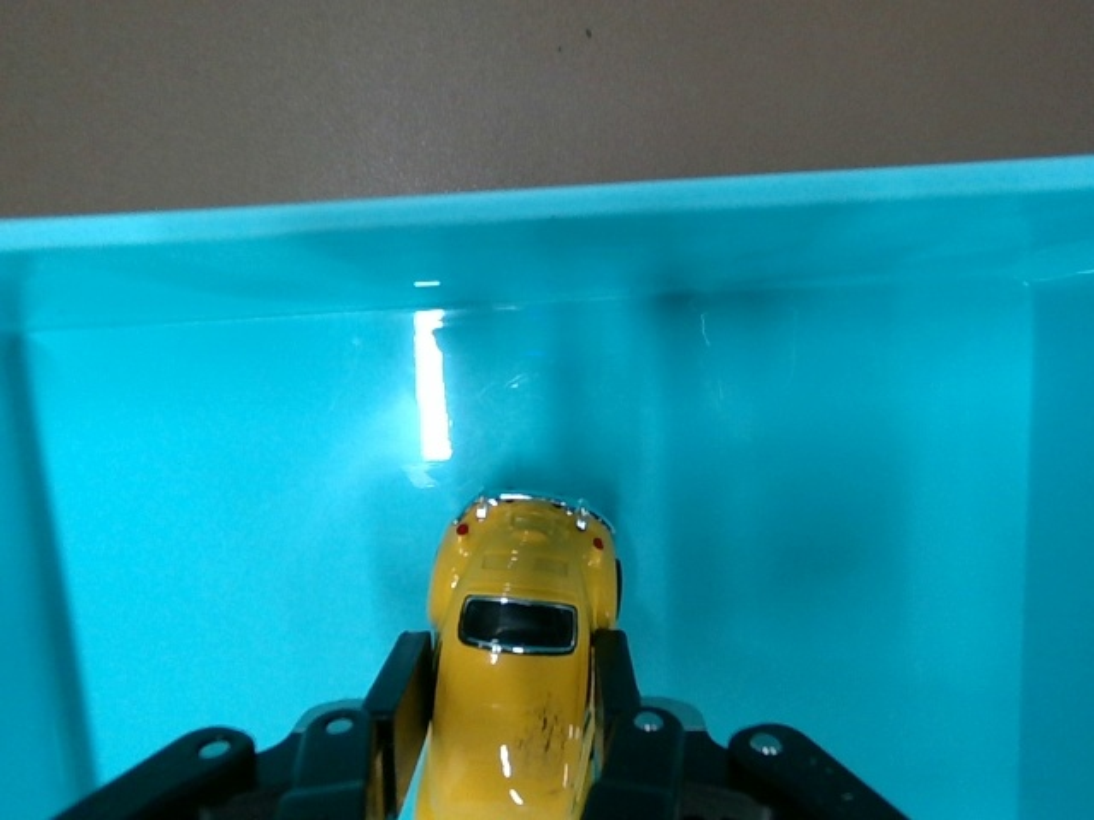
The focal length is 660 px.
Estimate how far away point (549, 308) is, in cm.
17.9
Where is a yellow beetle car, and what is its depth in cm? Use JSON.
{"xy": [517, 639], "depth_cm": 14.1}
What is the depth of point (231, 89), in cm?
16.8
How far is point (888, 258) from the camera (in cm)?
14.7
